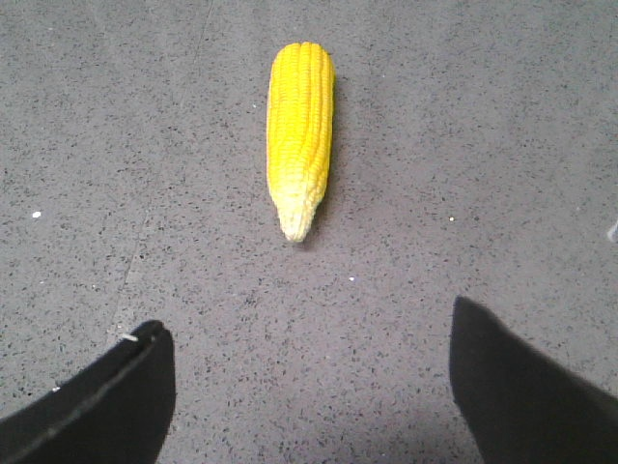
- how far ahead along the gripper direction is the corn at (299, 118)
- 243 mm.
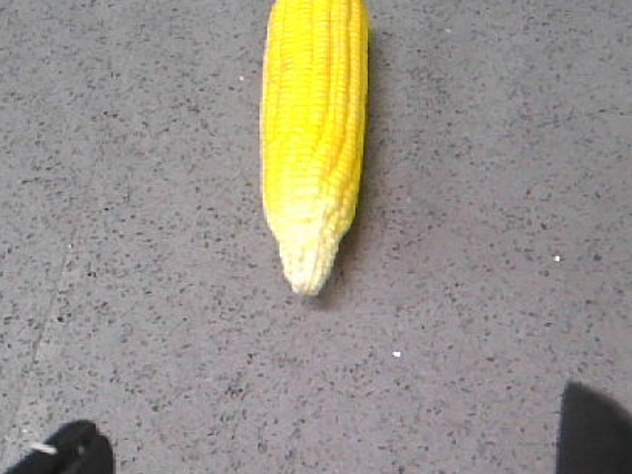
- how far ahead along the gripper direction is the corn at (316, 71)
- 256 mm.
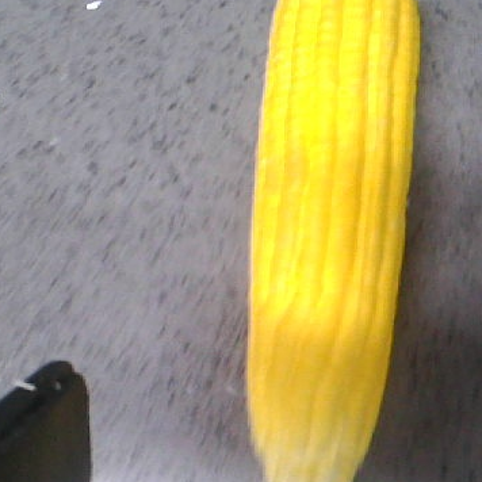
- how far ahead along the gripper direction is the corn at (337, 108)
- 108 mm.
